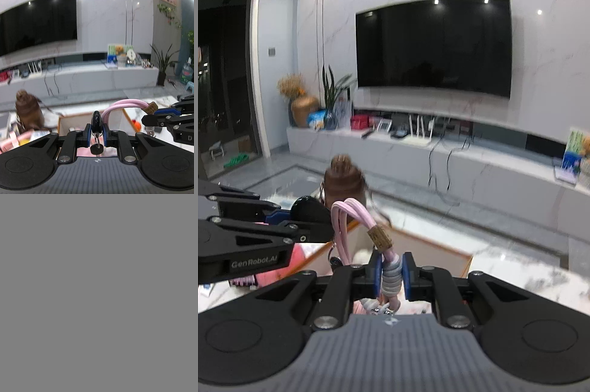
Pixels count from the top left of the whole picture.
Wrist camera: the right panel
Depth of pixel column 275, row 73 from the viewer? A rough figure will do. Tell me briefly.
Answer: Depth: 2.1 m.
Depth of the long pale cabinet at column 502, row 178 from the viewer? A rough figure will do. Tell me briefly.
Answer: Depth: 1.2 m.
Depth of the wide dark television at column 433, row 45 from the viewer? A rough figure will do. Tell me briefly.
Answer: Depth: 1.2 m.
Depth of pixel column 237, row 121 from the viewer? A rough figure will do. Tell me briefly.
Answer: Depth: 2.7 m.
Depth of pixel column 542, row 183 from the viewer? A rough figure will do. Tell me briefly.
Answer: Depth: 1.1 m.
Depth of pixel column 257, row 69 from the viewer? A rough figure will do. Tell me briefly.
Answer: Depth: 1.9 m.
